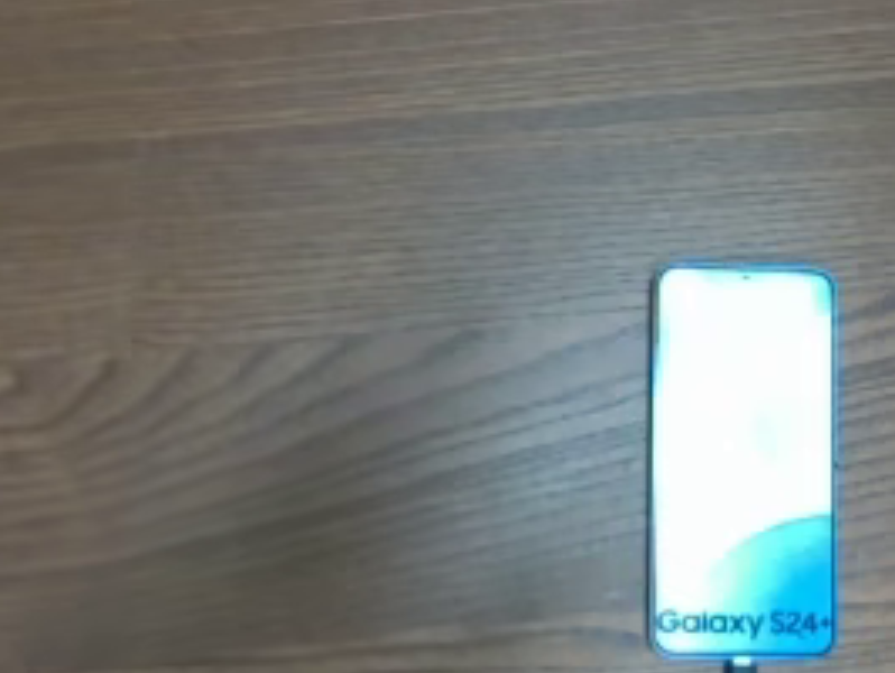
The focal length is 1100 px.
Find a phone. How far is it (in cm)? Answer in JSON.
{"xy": [745, 321], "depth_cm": 44.9}
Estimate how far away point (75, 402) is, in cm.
43.5
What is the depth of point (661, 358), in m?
0.45
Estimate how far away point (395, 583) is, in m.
0.44
